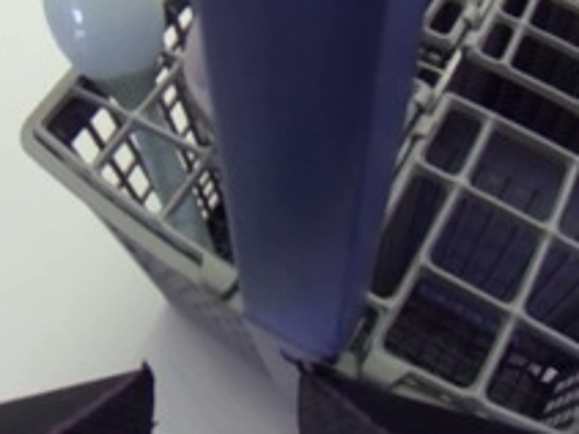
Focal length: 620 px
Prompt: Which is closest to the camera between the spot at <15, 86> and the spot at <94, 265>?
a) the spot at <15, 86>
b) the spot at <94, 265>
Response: b)

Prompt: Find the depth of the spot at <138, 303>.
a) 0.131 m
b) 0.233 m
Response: b)

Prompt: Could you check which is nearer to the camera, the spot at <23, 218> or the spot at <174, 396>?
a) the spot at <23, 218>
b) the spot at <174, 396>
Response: b)

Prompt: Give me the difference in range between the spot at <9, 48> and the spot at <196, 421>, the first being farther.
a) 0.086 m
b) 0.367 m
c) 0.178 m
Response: a)

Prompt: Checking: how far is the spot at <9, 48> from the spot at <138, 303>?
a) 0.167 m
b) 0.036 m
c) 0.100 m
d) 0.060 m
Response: a)

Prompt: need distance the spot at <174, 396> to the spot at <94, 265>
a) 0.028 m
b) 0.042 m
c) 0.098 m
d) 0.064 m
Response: d)

